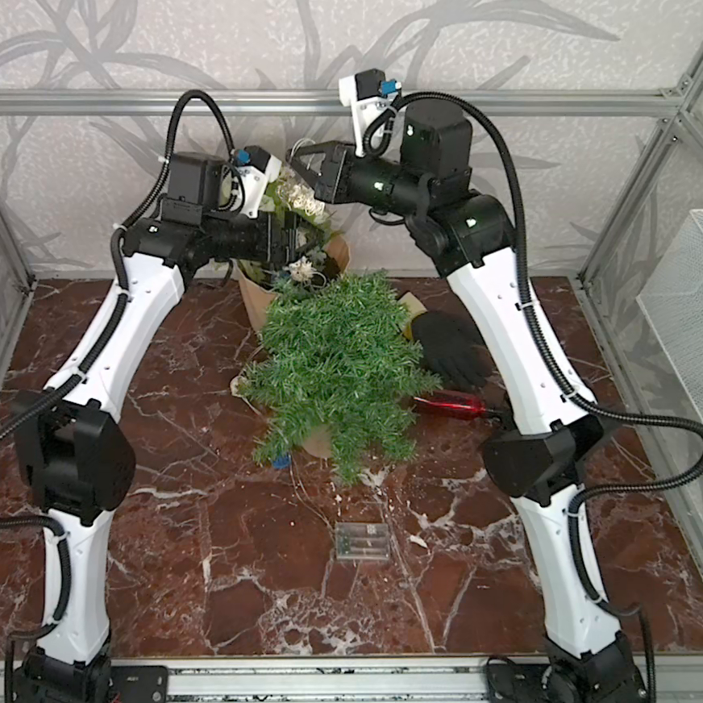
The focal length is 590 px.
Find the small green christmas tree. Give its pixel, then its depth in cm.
(339, 376), 75.9 cm
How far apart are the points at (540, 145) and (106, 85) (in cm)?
75.4
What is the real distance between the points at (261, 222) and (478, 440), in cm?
53.7
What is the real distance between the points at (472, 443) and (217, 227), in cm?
57.3
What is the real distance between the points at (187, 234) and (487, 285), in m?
0.315
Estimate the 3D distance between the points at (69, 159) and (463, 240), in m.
0.762
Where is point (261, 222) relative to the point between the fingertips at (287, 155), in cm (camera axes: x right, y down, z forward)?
-3.3, 8.0, 2.2
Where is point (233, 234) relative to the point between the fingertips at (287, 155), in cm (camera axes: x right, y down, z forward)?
-6.8, 9.7, 0.7
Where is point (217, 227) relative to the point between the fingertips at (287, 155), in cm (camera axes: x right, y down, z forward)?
-8.7, 9.0, 0.1
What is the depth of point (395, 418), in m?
0.819
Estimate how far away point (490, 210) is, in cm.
59.8
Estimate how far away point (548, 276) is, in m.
1.240
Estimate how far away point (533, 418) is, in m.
0.570
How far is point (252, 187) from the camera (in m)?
0.776
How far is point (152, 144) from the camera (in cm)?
104.2
